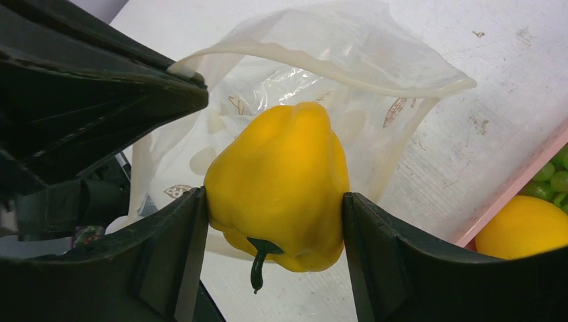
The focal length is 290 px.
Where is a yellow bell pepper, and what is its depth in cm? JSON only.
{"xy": [282, 181], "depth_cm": 11.7}
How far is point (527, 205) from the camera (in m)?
0.21
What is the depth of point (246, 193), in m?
0.12
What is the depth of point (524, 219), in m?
0.21
